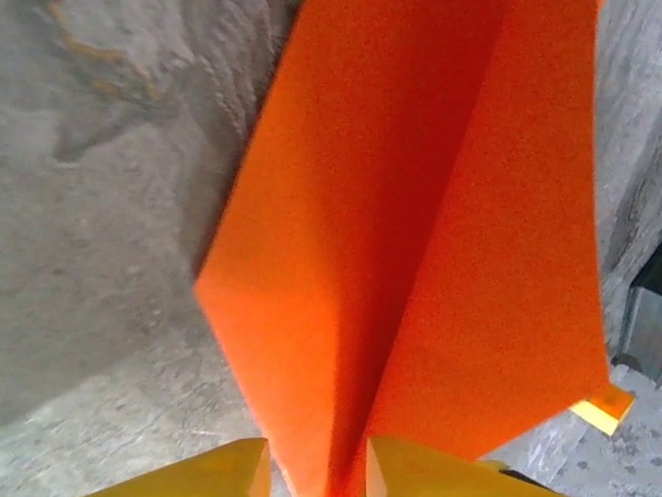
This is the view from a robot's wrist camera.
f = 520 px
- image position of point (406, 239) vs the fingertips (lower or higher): higher
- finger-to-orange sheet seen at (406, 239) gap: 52 mm
